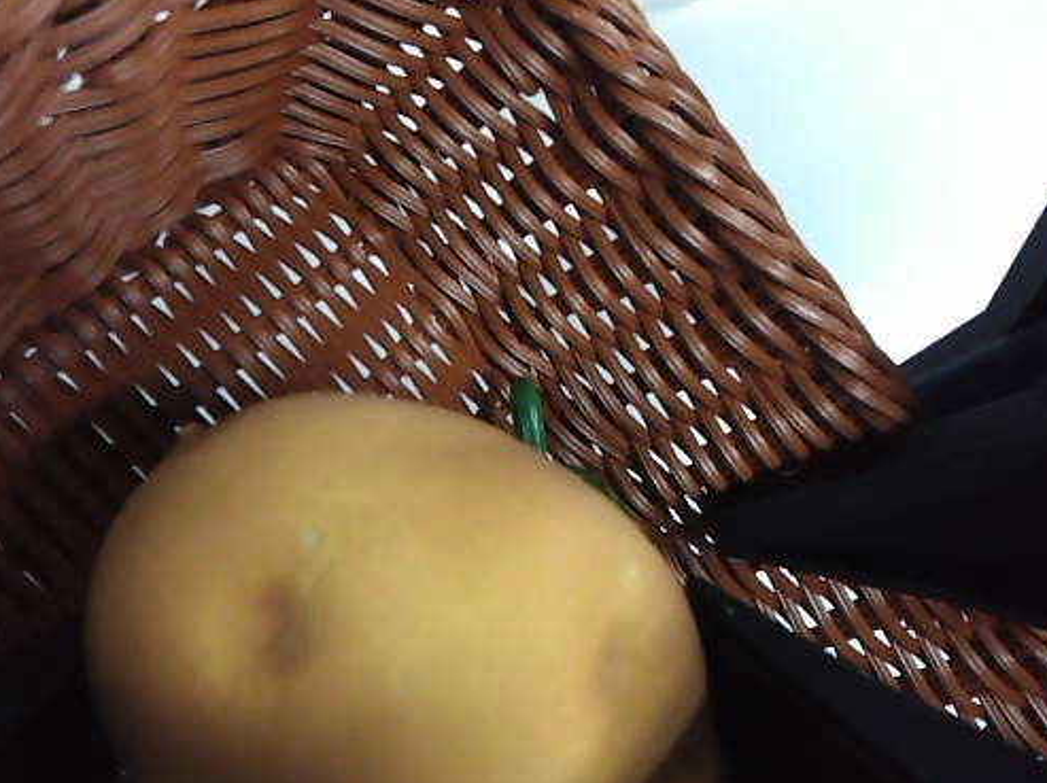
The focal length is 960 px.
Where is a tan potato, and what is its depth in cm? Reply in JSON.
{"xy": [400, 667], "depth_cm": 8.6}
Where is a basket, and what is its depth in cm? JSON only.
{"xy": [145, 172], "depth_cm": 19.3}
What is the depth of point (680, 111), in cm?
17.8
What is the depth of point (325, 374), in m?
0.220
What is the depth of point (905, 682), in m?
0.207
